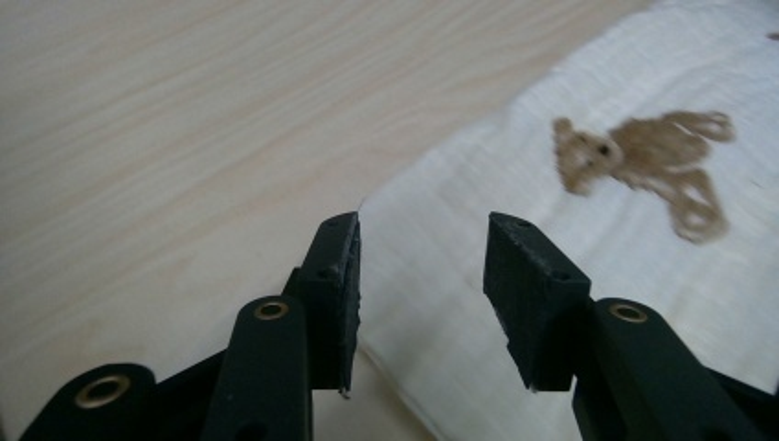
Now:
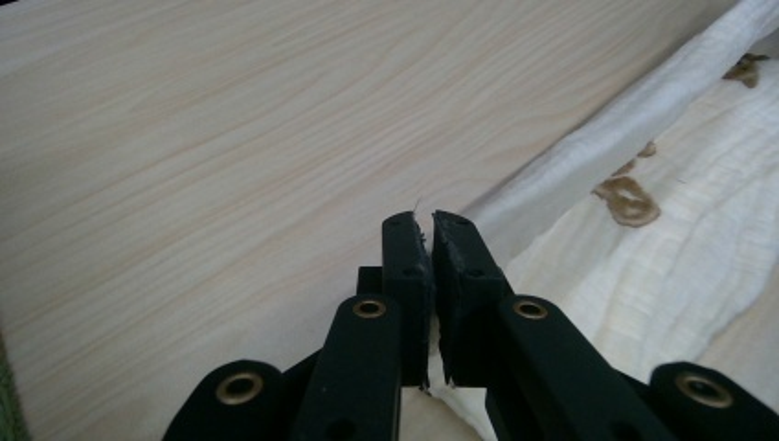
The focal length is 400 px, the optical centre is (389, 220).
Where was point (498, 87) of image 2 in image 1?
[465, 18]
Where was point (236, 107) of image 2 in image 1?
[195, 46]
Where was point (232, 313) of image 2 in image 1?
[182, 240]
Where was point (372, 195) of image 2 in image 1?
[327, 127]
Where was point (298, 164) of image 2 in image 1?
[255, 99]
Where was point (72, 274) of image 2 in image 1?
[27, 208]
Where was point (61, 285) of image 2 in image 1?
[16, 218]
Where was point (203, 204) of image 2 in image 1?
[158, 140]
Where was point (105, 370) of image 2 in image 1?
[57, 294]
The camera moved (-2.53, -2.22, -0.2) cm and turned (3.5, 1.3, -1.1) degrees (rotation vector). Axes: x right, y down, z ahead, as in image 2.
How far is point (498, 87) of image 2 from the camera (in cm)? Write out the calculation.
In image 1: (465, 18)
Lens distortion: small
With the camera's turn undone = (465, 18) rotated by (-3.5, -1.3, 1.1) degrees = (457, 50)
Shift in x = 457 - 498 = -41 px
Pixels from centre = 457 - 389 = 68 px
Depth = (focal length · move right - pixels from centre · move ahead) / shift = (400 · (-2.53) - 68 · (-0.2)) / (-41) = (-1012 - (-13.6)) / (-41) = -998.4 / (-41) = 24.4 cm
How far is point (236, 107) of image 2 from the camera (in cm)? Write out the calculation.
In image 1: (195, 46)
Lens distortion: small
With the camera's turn undone = (195, 46) rotated by (-3.5, -1.3, 1.1) degrees = (192, 69)
Shift in x = 192 - 236 = -44 px
Pixels from centre = 192 - 389 = -197 px
Depth = (focal length · move right - pixels from centre · move ahead) / shift = (400 · (-2.53) - (-197) · (-0.2)) / (-44) = (-1012 - 39.4) / (-44) = -1051.4 / (-44) = 23.9 cm
